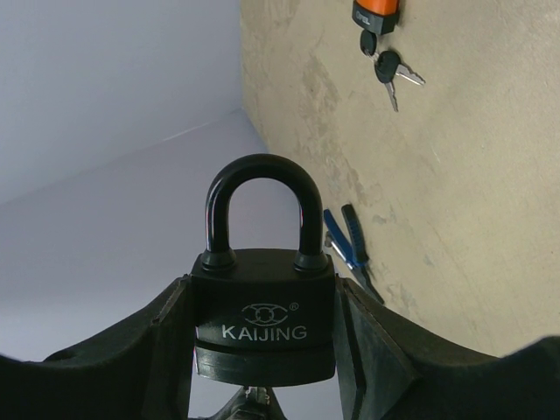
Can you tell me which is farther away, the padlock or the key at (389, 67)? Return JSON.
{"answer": "key"}
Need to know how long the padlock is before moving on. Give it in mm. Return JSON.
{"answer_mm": 86}
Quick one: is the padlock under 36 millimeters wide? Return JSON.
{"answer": false}
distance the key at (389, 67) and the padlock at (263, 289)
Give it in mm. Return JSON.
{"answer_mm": 306}
